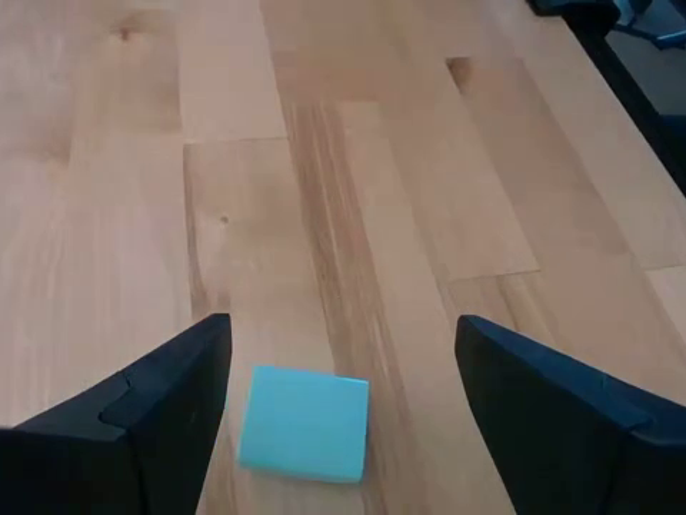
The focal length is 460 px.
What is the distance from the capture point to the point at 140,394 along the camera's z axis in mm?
66

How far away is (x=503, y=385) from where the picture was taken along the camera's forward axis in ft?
0.289

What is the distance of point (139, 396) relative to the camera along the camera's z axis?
0.213ft

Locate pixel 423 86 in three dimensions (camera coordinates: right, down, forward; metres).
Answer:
(0.041, -0.089, 0.245)

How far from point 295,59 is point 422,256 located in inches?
4.98

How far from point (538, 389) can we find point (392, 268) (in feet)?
0.363

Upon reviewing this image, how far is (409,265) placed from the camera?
7.43 inches

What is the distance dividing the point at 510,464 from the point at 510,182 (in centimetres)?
15.9

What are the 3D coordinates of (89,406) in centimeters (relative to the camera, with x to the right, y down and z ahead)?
(-3.6, 2.1, 6.2)

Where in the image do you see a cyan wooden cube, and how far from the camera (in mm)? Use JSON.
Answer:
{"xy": [300, 421], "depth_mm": 134}

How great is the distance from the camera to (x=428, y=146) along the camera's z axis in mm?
224

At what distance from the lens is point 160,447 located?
2.59 inches

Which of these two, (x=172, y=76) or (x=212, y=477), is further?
(x=172, y=76)

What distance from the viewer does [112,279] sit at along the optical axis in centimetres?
16.2

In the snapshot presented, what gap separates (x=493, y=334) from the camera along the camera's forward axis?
95mm

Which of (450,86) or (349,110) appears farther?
(450,86)

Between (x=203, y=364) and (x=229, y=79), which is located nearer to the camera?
(x=203, y=364)

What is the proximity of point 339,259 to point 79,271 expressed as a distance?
98 mm
